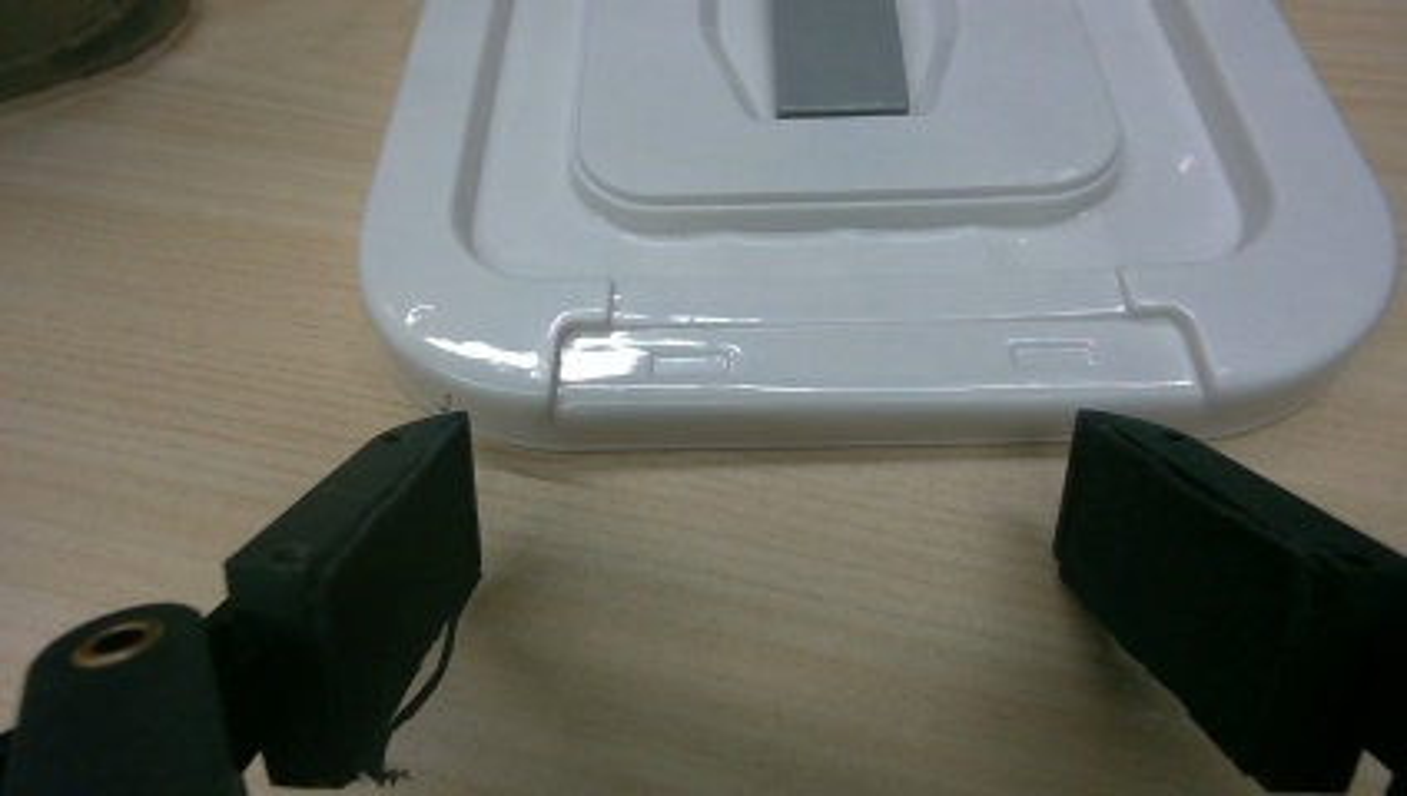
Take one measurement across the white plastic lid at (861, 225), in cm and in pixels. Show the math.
Actual span ≈ 16.5 cm
Edges: (363, 225), (1392, 225)
Span in pixels = 1392 - 363 = 1029 px
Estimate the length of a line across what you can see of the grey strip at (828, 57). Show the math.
Actual span ≈ 2.4 cm
Edges: (775, 60), (901, 55)
Span in pixels = √((901 - 775)² + (60 - 55)²) = 126 px
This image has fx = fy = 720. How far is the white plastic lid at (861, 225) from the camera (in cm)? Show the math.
Depth = focal length × actual span / span in pixels = 720 × 16.5 / 1029 = 11.5 cm
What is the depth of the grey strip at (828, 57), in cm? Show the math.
Depth = focal length × actual span / span in pixels = 720 × 2.4 / 126 = 13.7 cm
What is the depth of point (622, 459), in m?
0.113
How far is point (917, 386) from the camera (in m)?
0.104
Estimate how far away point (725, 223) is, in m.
0.123
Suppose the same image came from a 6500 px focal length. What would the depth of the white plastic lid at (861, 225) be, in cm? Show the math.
Depth = focal length × actual span / span in pixels = 6500 × 16.5 / 1029 = 104.2 cm
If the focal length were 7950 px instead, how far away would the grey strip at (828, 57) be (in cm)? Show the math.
Depth = focal length × actual span / span in pixels = 7950 × 2.4 / 126 = 151.4 cm
